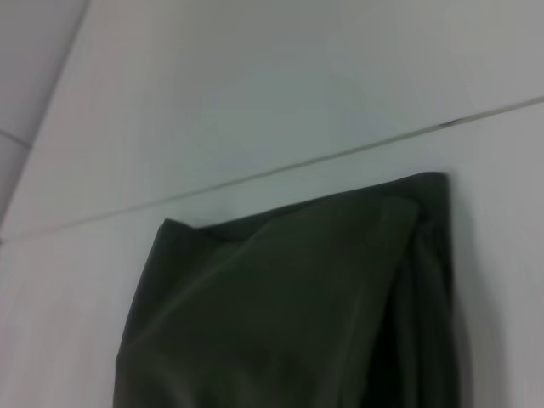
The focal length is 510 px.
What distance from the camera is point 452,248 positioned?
31.0cm

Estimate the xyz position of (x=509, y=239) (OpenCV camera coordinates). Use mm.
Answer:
(131, 19, 292)

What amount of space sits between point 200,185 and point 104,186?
181mm

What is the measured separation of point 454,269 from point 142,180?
1.239 feet

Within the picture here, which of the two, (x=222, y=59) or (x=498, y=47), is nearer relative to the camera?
(x=498, y=47)

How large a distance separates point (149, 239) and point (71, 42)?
0.588 metres

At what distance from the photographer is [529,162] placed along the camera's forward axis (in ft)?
0.997

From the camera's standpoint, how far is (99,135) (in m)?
0.699

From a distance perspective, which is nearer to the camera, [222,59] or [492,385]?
[492,385]

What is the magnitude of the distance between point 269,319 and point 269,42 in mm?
324

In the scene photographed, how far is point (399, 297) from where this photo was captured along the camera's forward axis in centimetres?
29.2

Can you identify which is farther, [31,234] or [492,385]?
[31,234]

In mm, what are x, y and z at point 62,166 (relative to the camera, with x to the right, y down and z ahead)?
(-303, -56, 733)

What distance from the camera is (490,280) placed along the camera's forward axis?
28.9 centimetres

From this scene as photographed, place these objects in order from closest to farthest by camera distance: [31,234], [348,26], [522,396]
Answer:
[522,396]
[348,26]
[31,234]

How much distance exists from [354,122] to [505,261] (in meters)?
0.167

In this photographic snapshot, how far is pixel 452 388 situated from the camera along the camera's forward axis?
27.1 cm

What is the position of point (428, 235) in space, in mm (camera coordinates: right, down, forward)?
(90, 17, 307)

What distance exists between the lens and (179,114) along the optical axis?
58.8cm

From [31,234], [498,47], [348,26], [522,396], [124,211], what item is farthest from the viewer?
[31,234]

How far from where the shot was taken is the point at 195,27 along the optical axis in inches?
25.85

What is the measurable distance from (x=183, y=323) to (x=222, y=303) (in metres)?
0.033

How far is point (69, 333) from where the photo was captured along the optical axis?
53.2cm
